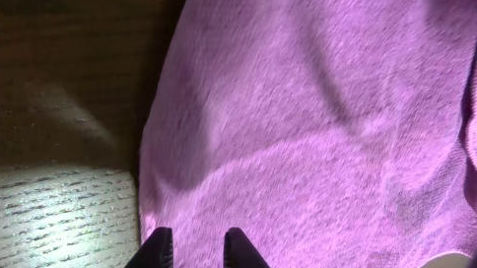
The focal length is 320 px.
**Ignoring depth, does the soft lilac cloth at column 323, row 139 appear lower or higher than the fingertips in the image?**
higher

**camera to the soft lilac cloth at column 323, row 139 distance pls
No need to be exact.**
6 inches

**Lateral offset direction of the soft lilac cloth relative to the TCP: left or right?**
right

